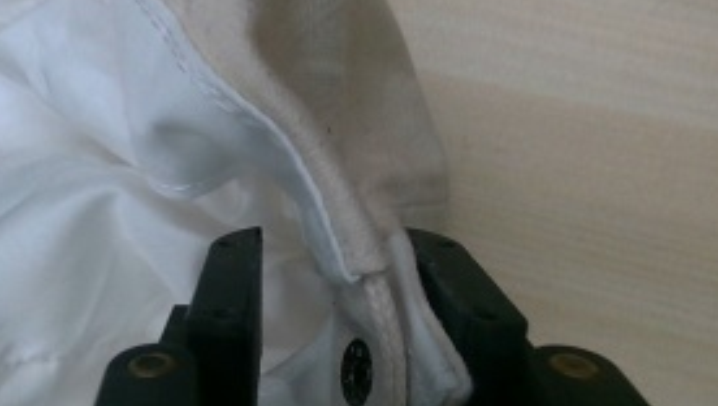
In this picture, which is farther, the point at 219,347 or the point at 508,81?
the point at 508,81

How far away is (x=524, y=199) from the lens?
0.540 feet

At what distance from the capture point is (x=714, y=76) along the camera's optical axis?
166 millimetres

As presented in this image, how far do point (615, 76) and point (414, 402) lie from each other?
0.417 ft

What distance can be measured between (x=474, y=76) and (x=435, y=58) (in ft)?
0.04

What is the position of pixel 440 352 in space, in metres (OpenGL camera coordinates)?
(0.010, -0.019, -0.074)

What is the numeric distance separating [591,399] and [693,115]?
124 millimetres

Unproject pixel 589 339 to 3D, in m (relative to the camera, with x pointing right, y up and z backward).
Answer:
(0.062, -0.037, -0.160)

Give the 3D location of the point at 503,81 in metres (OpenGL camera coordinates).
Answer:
(0.040, 0.034, -0.168)

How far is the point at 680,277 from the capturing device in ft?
0.53

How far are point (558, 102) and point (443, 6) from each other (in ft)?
0.14

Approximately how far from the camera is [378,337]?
0.07m

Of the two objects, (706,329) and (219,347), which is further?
(706,329)

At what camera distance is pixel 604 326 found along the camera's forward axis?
0.16m

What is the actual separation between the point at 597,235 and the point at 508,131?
37 millimetres

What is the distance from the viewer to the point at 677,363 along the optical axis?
0.16 m

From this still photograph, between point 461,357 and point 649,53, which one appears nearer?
point 461,357

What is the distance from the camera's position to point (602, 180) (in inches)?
6.47

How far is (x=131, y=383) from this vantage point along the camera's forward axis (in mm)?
63

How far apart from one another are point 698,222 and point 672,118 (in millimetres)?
29

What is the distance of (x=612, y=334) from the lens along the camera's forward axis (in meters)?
0.16
